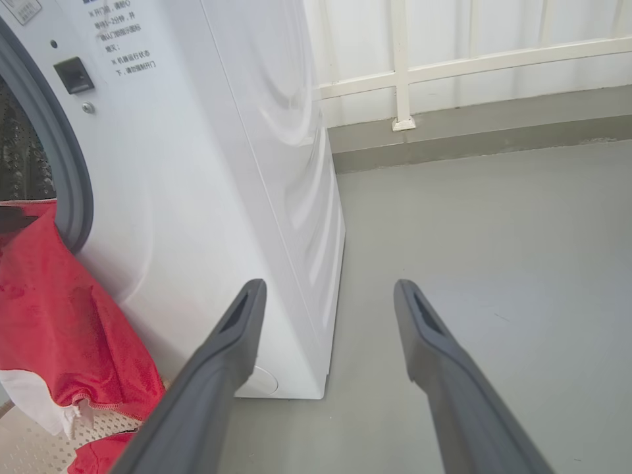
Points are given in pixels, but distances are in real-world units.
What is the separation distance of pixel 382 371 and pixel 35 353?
1.436 feet

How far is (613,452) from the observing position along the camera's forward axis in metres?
0.321

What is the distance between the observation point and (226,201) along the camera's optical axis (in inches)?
9.54

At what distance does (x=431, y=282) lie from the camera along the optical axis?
568mm

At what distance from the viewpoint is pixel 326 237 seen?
0.500 metres

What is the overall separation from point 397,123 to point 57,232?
2.727 ft

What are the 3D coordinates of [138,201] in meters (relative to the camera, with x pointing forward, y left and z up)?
(0.269, 0.149, 0.030)

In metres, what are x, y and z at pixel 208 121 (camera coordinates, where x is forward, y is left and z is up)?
(0.210, 0.071, 0.076)

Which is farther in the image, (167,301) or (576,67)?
(576,67)

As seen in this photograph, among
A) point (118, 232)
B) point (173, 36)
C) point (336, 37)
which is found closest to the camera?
point (173, 36)

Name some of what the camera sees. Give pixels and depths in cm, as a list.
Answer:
- washing machine (194, 165): 22.8 cm

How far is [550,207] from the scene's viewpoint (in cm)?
65.4

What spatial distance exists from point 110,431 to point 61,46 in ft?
1.396

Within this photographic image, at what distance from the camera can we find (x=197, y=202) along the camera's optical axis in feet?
0.811

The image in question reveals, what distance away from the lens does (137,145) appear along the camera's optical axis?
23.1 centimetres

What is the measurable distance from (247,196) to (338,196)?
1.269ft

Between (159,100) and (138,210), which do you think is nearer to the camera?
(159,100)

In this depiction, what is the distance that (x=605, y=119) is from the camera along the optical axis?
2.554 ft
